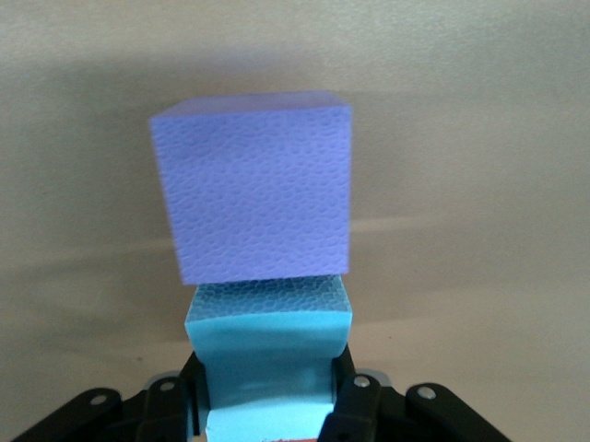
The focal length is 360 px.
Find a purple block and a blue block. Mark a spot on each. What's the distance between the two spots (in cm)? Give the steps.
Purple block: pixel (253, 184), depth ≈ 11.7 cm
Blue block: pixel (266, 358), depth ≈ 13.0 cm
Gap across the image ≈ 6.2 cm
Depth gap = 13.0 - 11.7 = 1.3 cm
Distance = sqrt(gap across the image^2 + depth gap^2) = sqrt(6.2^2 + 1.3^2) = 6.3 cm
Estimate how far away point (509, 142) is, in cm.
17.6
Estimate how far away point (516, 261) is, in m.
0.21
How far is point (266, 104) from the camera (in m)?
0.12
